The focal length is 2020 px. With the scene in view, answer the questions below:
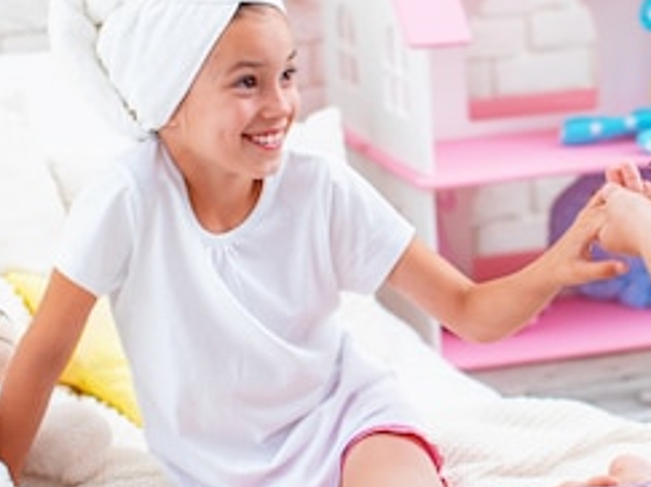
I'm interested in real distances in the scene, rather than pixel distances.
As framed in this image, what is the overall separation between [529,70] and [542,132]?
27 cm

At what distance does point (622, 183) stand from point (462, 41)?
1.11m

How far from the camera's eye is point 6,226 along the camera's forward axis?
8.91 ft

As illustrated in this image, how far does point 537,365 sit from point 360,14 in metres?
0.64

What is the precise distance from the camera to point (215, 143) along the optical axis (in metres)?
2.16

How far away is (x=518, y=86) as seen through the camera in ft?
12.2

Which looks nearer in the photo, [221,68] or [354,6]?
[221,68]

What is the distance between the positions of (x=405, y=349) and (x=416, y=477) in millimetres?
660

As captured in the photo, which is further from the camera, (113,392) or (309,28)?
(309,28)

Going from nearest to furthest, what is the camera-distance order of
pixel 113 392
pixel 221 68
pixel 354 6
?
pixel 221 68 → pixel 113 392 → pixel 354 6

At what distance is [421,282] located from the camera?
90.1 inches

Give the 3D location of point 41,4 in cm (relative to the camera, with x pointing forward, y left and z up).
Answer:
(339, 47, 40)

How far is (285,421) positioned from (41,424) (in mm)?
276

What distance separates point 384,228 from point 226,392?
0.25m

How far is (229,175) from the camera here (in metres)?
2.26

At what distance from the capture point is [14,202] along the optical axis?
8.99ft

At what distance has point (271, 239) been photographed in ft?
7.33

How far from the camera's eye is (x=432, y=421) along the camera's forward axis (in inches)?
97.8

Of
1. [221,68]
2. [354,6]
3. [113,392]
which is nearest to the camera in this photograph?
[221,68]

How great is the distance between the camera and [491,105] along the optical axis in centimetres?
364

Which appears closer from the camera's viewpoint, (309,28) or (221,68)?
(221,68)

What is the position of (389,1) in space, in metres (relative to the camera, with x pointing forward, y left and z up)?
(3.12, -0.10, 0.37)

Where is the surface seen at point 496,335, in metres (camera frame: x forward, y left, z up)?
(2.22, -0.19, -0.10)
